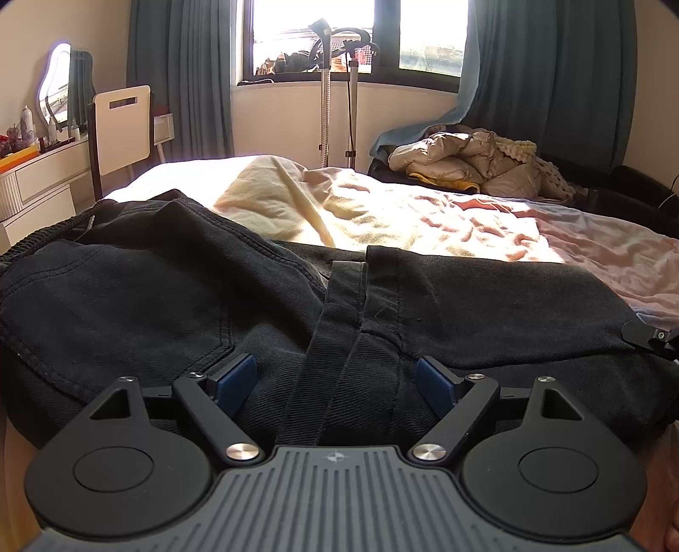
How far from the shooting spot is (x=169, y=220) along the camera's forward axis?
249 mm

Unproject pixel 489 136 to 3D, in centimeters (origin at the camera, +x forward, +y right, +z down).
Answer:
(104.5, 59.2, -57.1)

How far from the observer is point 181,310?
0.184 metres

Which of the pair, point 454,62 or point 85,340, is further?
point 454,62

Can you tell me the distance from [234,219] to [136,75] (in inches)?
75.05

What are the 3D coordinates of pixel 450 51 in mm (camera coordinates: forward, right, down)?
(1366, 637, -1312)

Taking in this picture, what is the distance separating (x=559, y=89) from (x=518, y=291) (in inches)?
71.42

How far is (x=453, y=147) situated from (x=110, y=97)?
136.5cm

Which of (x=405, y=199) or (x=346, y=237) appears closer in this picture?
(x=346, y=237)

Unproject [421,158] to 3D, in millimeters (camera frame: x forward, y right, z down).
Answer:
(1122, 321, -477)

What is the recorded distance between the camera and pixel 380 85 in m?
1.450

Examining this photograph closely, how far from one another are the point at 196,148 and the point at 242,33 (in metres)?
0.773

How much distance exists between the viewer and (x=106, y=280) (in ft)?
0.633

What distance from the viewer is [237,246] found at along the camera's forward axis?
22.6 cm

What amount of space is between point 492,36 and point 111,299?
5.934 ft

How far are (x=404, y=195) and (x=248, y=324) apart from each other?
382 mm

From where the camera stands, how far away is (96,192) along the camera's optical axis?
98.7cm

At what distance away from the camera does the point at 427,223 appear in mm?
439

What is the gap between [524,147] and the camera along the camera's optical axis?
3.496ft

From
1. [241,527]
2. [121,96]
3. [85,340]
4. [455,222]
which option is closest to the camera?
[241,527]

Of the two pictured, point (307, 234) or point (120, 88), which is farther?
point (120, 88)

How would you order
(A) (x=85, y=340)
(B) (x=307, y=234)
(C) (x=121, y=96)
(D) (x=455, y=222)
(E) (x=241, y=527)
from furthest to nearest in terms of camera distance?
1. (C) (x=121, y=96)
2. (D) (x=455, y=222)
3. (B) (x=307, y=234)
4. (A) (x=85, y=340)
5. (E) (x=241, y=527)

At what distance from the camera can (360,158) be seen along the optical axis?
5.104 ft
